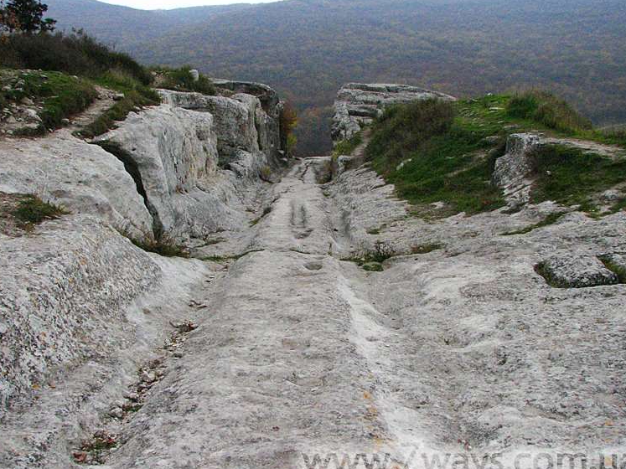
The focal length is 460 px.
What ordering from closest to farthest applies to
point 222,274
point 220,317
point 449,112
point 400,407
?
point 400,407, point 220,317, point 222,274, point 449,112

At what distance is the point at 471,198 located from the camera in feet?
55.1

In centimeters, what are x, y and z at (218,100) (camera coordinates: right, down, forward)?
(-665, -939, 3236)

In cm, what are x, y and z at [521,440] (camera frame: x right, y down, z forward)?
(237, 235, 526)

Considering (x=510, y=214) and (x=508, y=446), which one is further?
(x=510, y=214)

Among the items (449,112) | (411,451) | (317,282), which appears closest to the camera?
(411,451)

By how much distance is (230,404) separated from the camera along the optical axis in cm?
611

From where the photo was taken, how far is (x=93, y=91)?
19.0 metres

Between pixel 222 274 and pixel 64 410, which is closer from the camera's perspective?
pixel 64 410

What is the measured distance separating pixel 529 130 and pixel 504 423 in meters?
17.1

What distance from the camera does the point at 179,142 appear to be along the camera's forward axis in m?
20.7

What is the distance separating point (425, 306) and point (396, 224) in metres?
7.27

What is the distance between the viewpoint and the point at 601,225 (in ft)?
35.7

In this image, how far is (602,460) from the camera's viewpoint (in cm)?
470

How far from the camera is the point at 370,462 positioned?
16.0 ft

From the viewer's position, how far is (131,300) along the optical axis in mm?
9157

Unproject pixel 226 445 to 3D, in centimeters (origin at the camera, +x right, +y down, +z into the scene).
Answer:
(-100, 244, 532)

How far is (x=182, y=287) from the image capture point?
11.3 meters

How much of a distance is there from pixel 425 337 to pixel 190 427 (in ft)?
15.0

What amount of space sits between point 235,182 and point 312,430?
2513cm

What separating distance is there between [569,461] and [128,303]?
299 inches

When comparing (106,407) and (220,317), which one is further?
(220,317)

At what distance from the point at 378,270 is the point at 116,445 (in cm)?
872
